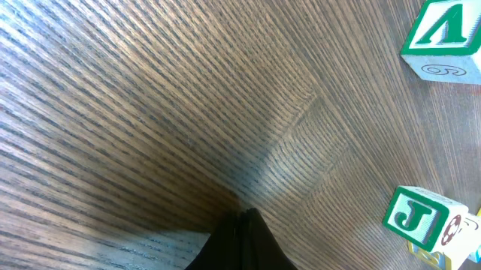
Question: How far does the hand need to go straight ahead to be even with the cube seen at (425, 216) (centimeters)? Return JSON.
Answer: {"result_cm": 3.7}

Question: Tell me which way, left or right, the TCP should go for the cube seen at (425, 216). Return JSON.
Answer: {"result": "right"}

